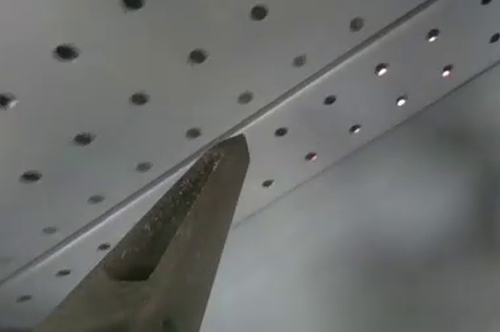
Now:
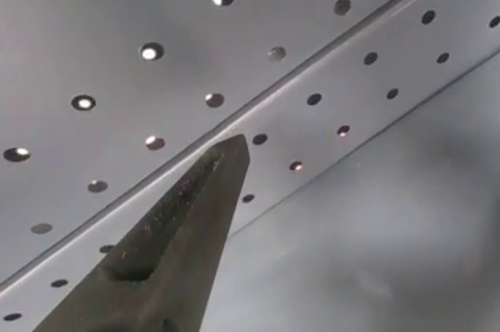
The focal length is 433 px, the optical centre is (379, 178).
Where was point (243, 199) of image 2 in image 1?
[260, 186]
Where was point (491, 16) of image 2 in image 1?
[491, 33]
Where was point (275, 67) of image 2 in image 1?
[296, 72]
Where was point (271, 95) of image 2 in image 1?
[292, 95]
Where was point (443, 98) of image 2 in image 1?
[446, 103]
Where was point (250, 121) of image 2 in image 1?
[273, 117]
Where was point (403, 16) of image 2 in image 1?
[409, 33]
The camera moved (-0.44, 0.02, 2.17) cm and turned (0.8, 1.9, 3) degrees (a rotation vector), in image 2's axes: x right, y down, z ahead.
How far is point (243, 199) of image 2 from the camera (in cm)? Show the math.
Same point in image 1: (260, 186)
Lens distortion: small
With the camera's turn undone = (260, 186) rotated by (-0.8, -1.9, -3) degrees = (245, 199)
Shift in x = 245 − 243 = 2 px, too small to triangulate
Depth ≈ 17.9 cm
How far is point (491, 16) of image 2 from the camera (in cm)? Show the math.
Same point in image 1: (491, 33)
Lens distortion: small
With the camera's turn undone = (491, 33) rotated by (-0.8, -1.9, -3) degrees = (468, 36)
Shift in x = 468 − 491 = -23 px
Pixels from centre = 468 − 379 = 89 px
Depth = (focal length × move right − pixels from centre × move ahead) / shift = (433 × (-0.44) − 89 × 2.17) / (-23) = (-190.52 − 193.13) / (-23) = -383.65 / (-23) = 16.7 cm
